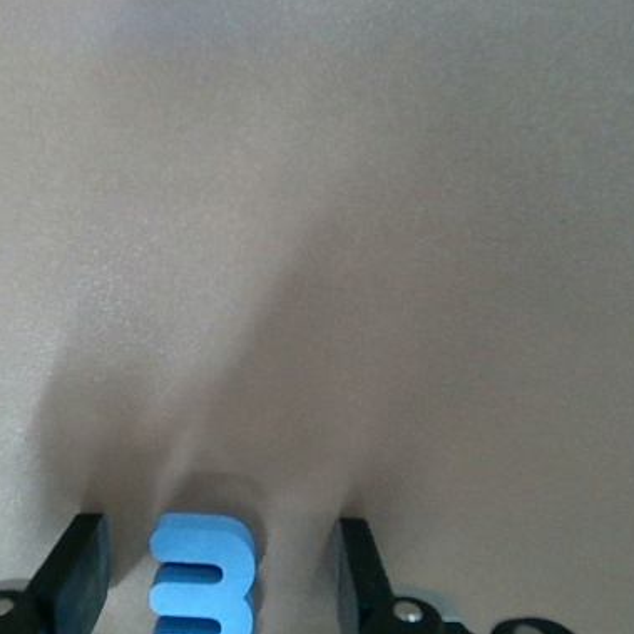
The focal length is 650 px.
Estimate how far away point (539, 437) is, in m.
0.15
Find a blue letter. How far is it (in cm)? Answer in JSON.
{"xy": [201, 591], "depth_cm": 14.8}
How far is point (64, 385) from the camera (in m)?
0.15
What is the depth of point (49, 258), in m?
0.14
